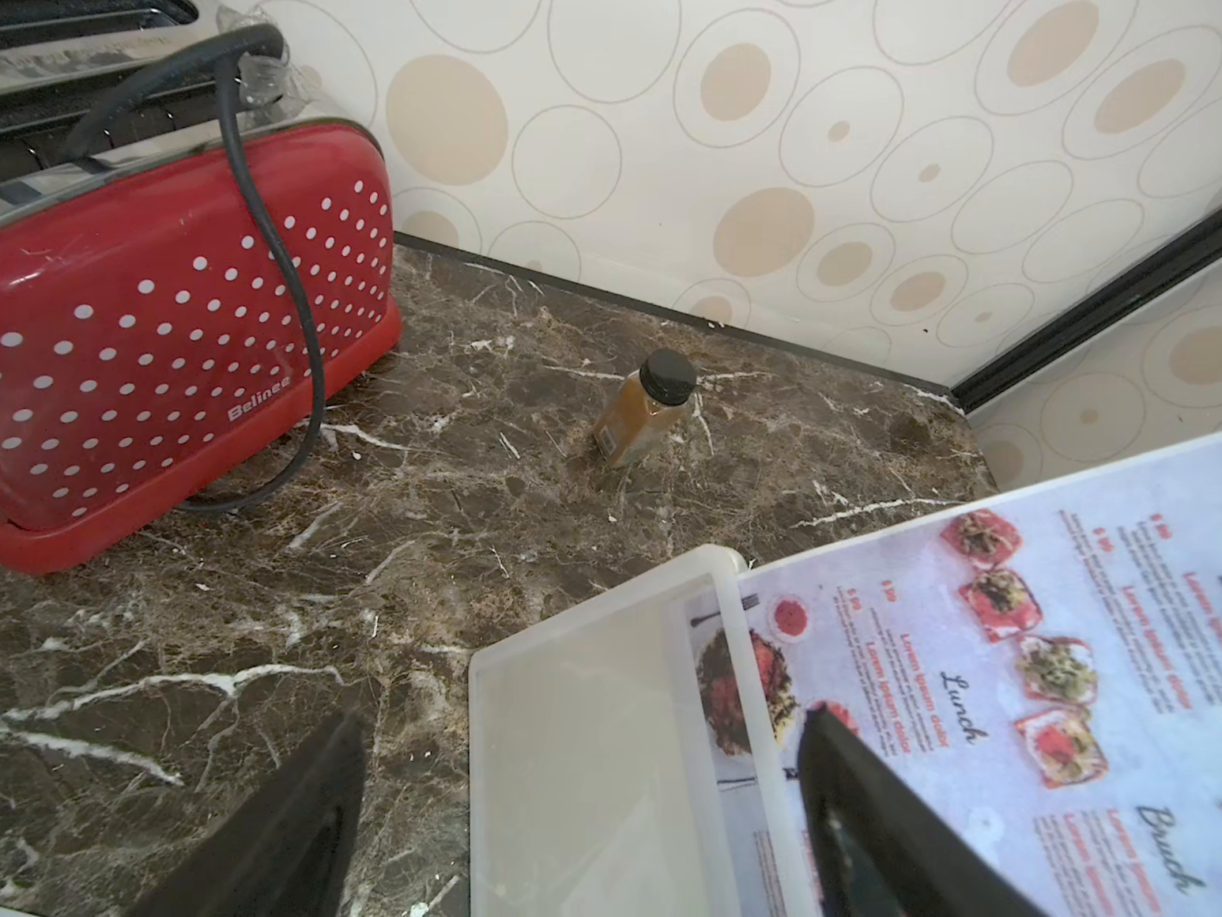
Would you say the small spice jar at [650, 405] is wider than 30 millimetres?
yes
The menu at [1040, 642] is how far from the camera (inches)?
5.7 inches
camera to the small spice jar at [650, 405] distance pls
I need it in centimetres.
40.7 centimetres
